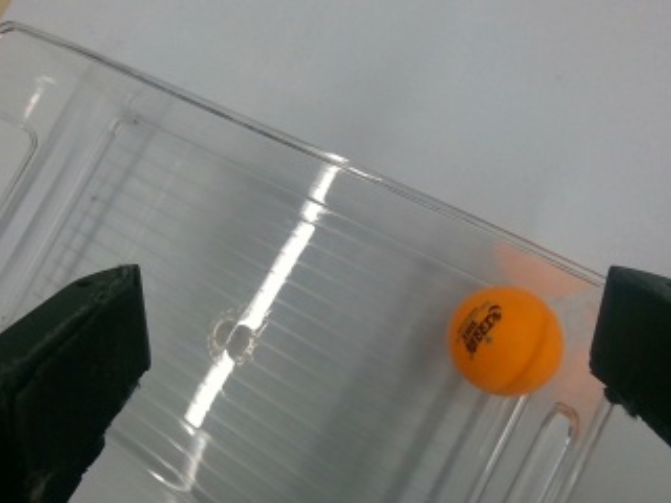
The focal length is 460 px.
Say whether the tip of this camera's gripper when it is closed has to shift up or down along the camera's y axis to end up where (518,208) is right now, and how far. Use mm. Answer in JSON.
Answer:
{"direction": "up", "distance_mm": 27}

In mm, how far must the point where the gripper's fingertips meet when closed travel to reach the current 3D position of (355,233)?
107

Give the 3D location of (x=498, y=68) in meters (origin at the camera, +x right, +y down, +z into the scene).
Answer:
(0.078, -0.088, 0.220)

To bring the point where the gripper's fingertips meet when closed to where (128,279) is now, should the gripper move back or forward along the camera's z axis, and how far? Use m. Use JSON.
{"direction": "back", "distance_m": 0.033}

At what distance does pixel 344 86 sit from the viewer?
235mm

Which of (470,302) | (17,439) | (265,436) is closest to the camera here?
(17,439)

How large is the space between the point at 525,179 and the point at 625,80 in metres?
0.063

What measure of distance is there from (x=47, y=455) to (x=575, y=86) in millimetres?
236

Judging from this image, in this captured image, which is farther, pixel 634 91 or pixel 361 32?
pixel 361 32

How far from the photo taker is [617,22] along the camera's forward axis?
0.211 metres

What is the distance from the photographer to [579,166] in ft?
0.670

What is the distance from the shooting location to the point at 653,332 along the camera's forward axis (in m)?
0.076

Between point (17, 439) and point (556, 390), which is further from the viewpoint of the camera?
point (556, 390)

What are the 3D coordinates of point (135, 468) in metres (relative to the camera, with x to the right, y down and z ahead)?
(-0.100, 0.108, 0.224)

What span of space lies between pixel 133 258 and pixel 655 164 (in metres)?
0.255

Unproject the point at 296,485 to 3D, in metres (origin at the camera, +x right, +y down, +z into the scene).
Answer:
(-0.018, 0.105, 0.204)

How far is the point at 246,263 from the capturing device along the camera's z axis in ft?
0.747

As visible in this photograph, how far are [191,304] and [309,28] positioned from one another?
0.525 feet

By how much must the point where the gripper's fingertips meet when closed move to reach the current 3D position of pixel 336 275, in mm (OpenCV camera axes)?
(-8, 4, 103)

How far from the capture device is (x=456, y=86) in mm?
223

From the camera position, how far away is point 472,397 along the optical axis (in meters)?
0.196

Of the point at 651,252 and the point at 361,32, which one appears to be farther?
the point at 361,32

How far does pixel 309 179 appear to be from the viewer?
0.230 meters

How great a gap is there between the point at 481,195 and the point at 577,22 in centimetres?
9.5

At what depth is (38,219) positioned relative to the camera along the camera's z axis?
10.35 inches

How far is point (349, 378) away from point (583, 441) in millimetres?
100

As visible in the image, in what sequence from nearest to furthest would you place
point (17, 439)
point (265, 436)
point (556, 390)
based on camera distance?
point (17, 439), point (556, 390), point (265, 436)
